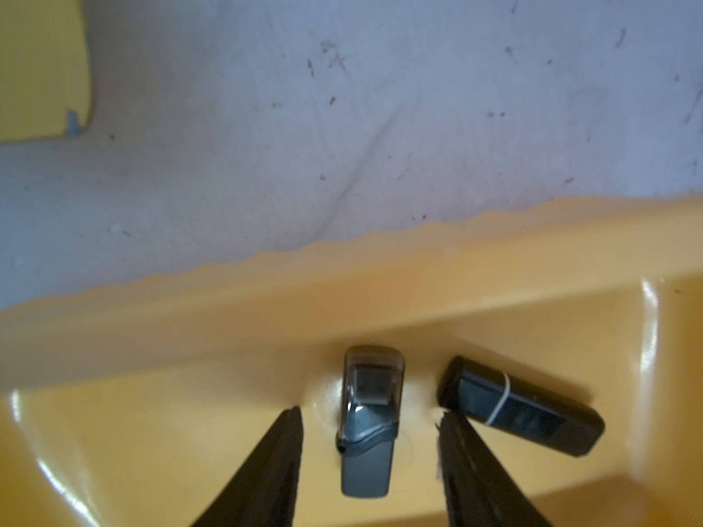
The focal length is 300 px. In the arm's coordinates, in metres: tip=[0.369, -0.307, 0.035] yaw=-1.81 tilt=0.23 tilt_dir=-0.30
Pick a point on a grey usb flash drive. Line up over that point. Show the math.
Grey usb flash drive: at (366, 438)
Where the gripper would land: (375, 425)
Error right in the image ≈ -0.003 m
Error up in the image ≈ -0.005 m
Image right, in the arm's axes = (cos(yaw), sin(yaw)) = (cos(-1.81), sin(-1.81)) = (-0.237, -0.972)
Image up, in the arm's axes = (-sin(yaw), cos(yaw)) = (0.972, -0.237)
Move = error right × image right + error up × image up = -0.003 × (-0.237, -0.972) + (-0.005) × (0.972, -0.237) = (-0.004, 0.004) m
Goal = tip + move = (0.369, -0.307) + (-0.004, 0.004) = (0.365, -0.303) m
Distance to move = √((-0.004)² + 0.004²) = 0.006 m
Already lined up (within 0.02 m)? 0.006 < 0.02, so yes
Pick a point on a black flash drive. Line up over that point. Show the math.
Black flash drive: at (522, 410)
Where the gripper would land: (375, 425)
Error right in the image ≈ 0.047 m
Error up in the image ≈ 0.005 m
Image right, in the arm's axes = (cos(yaw), sin(yaw)) = (cos(-1.81), sin(-1.81)) = (-0.237, -0.972)
Image up, in the arm's axes = (-sin(yaw), cos(yaw)) = (0.972, -0.237)
Move = error right × image right + error up × image up = 0.047 × (-0.237, -0.972) + 0.005 × (0.972, -0.237) = (-0.006, -0.047) m
Goal = tip + move = (0.369, -0.307) + (-0.006, -0.047) = (0.363, -0.354) m
Distance to move = √((-0.006)² + (-0.047)²) = 0.047 m
Already lined up (within 0.02 m)? 0.047 ≥ 0.02, so no
